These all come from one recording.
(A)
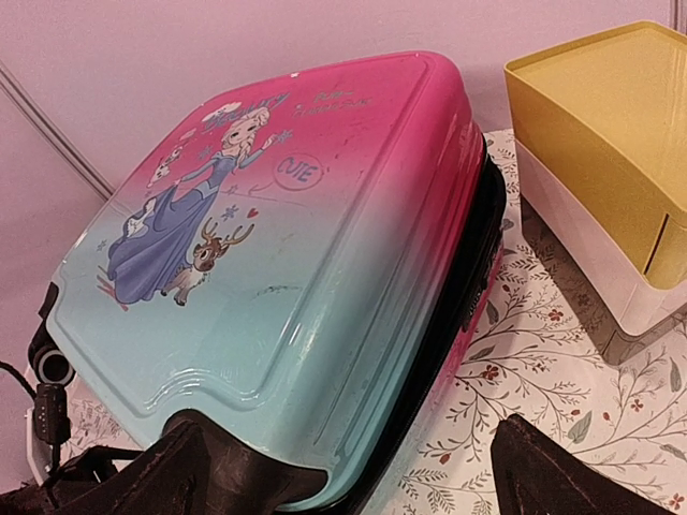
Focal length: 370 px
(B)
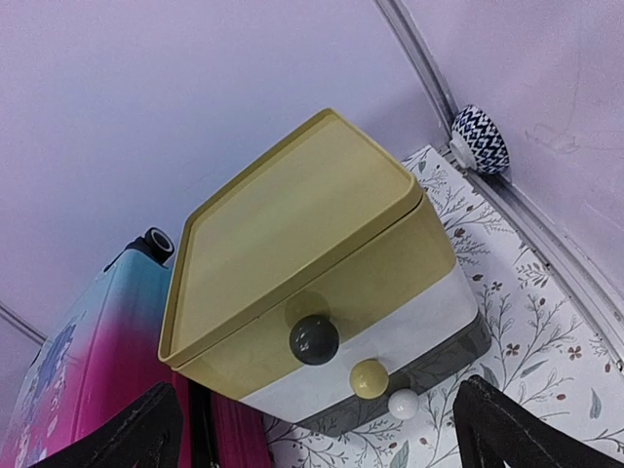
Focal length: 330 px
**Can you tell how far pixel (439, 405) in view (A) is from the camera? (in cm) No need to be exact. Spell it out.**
thirty-three centimetres

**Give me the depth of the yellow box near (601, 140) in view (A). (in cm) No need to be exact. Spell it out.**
seventeen centimetres

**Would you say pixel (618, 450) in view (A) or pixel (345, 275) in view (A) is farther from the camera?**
pixel (618, 450) in view (A)

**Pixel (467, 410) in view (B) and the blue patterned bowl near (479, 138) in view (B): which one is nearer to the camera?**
pixel (467, 410) in view (B)

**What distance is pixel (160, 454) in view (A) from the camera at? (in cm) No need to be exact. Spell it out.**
seven centimetres

